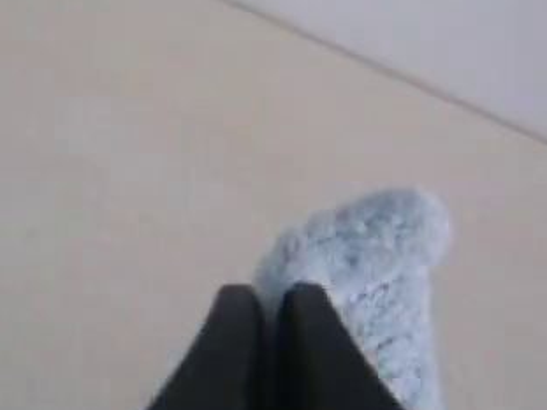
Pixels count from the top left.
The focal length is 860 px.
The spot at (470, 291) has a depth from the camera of 31.5 centimetres.
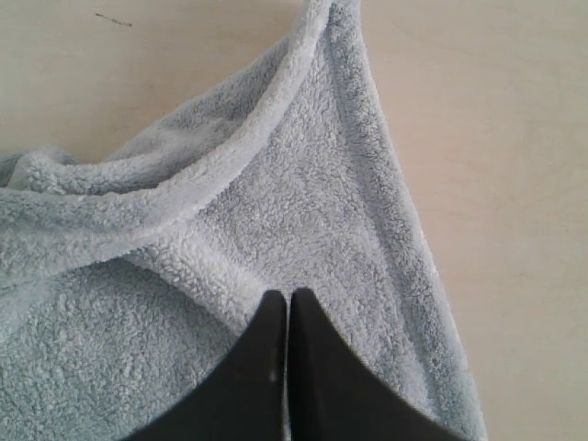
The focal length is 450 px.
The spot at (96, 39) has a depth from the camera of 25.0 centimetres.
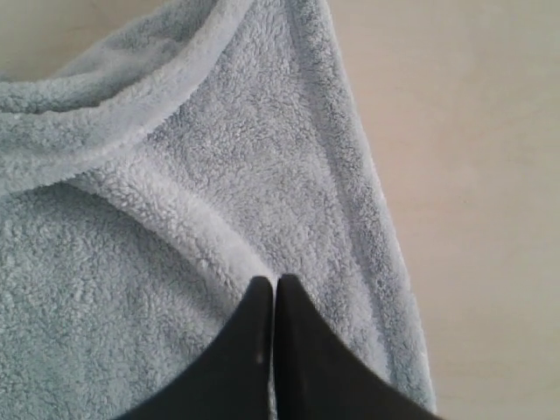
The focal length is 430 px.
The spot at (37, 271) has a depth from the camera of 20.0 centimetres.
